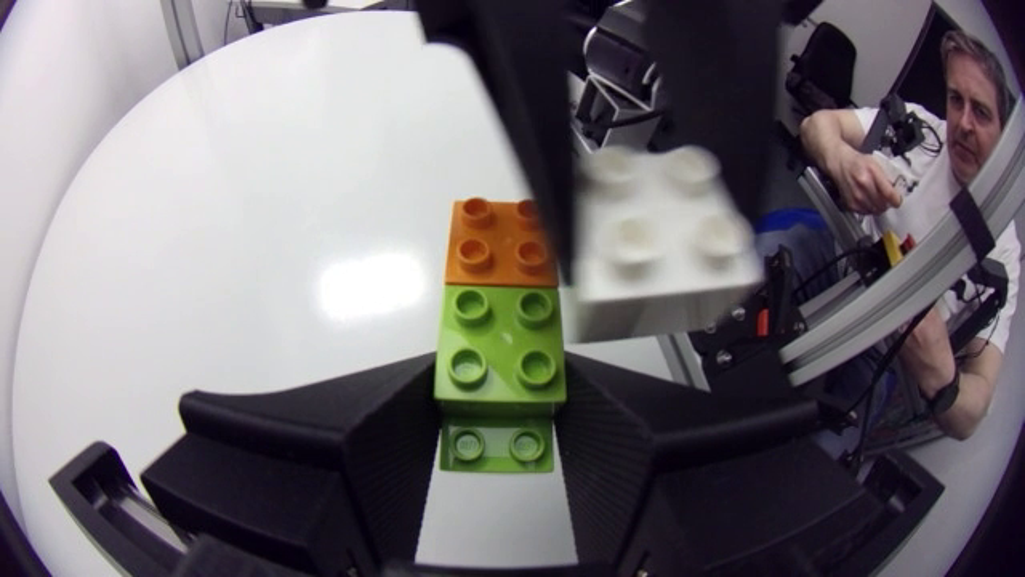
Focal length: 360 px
### Tell me if the green brick at (500, 374) would slide into a 0.6 in opening without touching the sides.
Nope.

